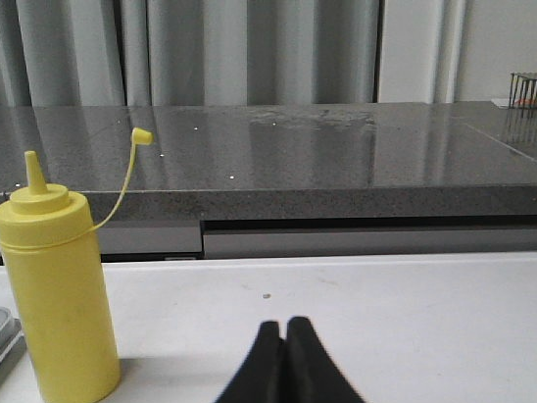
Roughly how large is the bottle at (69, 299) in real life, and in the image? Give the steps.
True size ≈ 19.7 cm
Endpoints: (28, 152), (97, 400)
Apparent size = √((97 - 28)² + (400 - 152)²) = 257 px
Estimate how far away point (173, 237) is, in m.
0.61
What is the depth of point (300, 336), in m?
0.10
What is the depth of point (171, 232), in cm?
61.1
